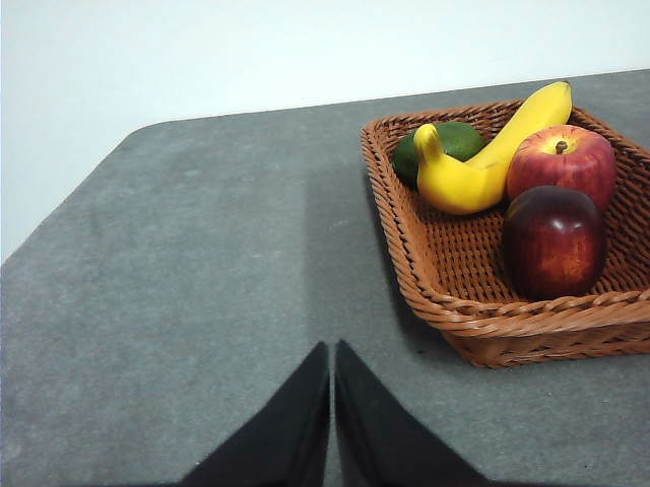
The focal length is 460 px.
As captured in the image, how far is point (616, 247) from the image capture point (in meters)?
0.322

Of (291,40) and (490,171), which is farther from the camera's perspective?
(291,40)

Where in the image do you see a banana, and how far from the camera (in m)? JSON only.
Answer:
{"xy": [486, 152], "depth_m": 0.370}

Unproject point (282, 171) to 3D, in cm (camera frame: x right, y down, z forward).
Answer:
(-5.5, -8.0, 50.8)

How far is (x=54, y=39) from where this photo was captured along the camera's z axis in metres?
0.628

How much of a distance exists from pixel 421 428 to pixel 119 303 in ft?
1.012

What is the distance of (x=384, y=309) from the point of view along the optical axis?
30.6 centimetres

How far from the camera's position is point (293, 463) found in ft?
0.239

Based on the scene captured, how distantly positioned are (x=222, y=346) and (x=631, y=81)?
0.675m

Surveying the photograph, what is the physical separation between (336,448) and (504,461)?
78 mm

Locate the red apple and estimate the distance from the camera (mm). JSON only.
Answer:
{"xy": [563, 162], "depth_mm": 304}

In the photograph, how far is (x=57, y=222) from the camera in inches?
17.92

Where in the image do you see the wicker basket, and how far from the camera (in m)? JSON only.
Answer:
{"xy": [527, 324], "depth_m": 0.205}

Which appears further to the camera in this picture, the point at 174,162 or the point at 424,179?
the point at 174,162

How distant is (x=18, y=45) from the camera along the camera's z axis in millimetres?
628

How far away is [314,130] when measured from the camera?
61.4 centimetres

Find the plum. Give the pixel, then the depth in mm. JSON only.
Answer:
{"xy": [555, 241], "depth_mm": 253}

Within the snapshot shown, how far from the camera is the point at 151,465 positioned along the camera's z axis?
0.748 feet

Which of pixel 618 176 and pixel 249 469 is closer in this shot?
pixel 249 469

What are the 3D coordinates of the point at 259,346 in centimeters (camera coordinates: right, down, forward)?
(-4.6, 6.4, 28.9)

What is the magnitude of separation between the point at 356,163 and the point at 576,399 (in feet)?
1.095

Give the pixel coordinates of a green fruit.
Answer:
(448,142)
